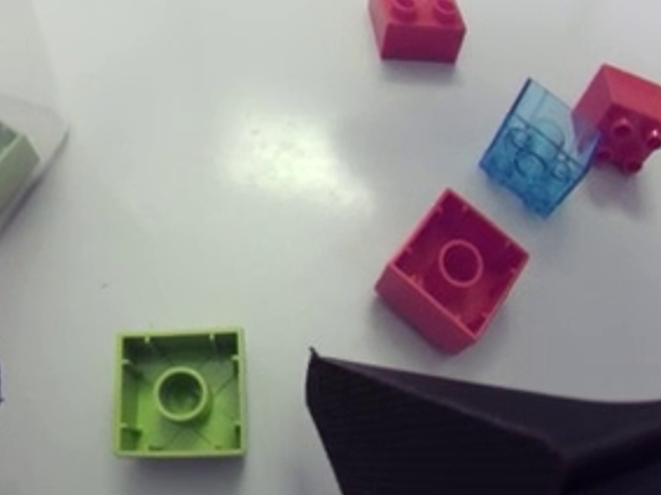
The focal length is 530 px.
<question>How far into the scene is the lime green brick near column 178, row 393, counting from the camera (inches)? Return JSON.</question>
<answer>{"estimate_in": 4.9}</answer>
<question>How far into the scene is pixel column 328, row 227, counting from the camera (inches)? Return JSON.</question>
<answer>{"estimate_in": 6.5}</answer>
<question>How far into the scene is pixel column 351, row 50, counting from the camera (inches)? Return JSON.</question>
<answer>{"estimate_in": 7.7}</answer>
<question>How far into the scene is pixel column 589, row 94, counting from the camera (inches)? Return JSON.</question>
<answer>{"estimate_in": 7.1}</answer>
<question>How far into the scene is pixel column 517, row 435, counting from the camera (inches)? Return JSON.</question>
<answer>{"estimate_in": 2.1}</answer>
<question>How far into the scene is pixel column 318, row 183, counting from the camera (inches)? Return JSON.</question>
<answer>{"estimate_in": 6.8}</answer>
